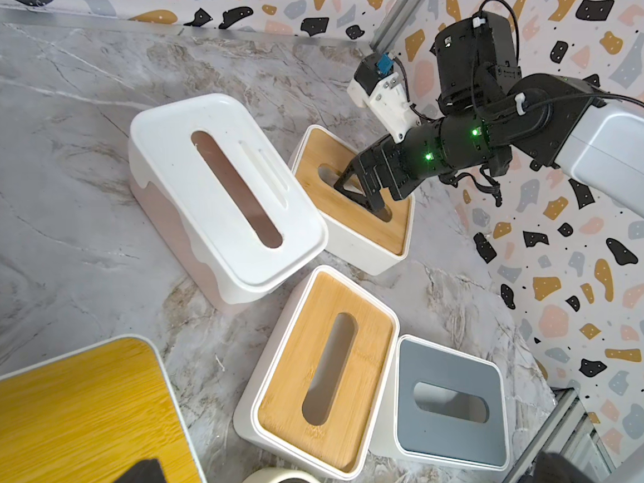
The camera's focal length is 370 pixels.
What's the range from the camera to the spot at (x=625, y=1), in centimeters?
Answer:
Roughly 48.4 centimeters.
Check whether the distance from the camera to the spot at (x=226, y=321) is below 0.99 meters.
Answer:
Yes.
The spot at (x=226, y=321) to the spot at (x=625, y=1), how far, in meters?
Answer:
Roughly 0.636 meters.
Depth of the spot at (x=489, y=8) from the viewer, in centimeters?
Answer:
Roughly 62.4 centimeters.
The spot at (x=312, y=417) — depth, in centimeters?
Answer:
Roughly 36.0 centimeters.
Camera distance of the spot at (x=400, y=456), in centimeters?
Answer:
Roughly 38.6 centimeters.
